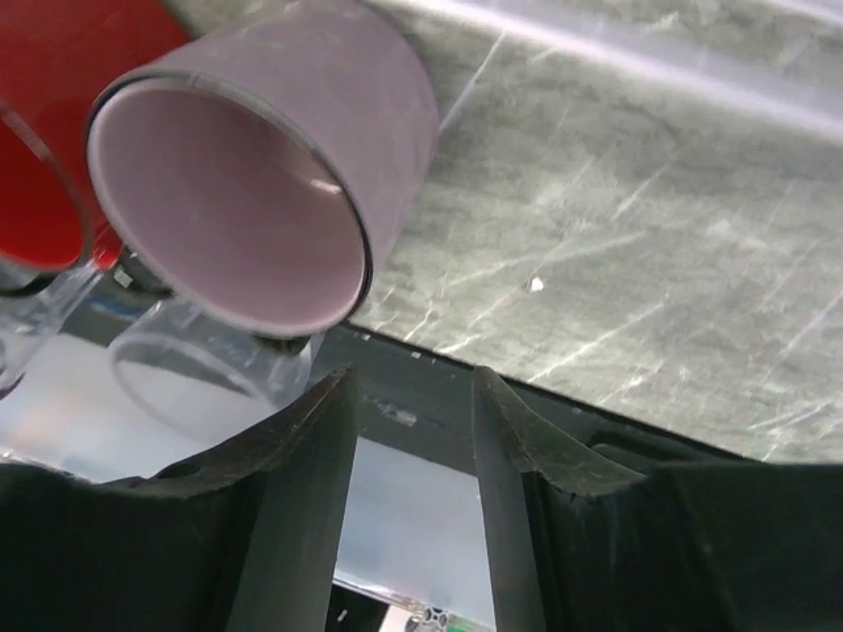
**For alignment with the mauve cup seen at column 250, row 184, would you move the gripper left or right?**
Left

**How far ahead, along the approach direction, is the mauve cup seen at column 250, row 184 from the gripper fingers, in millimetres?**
About 84 millimetres

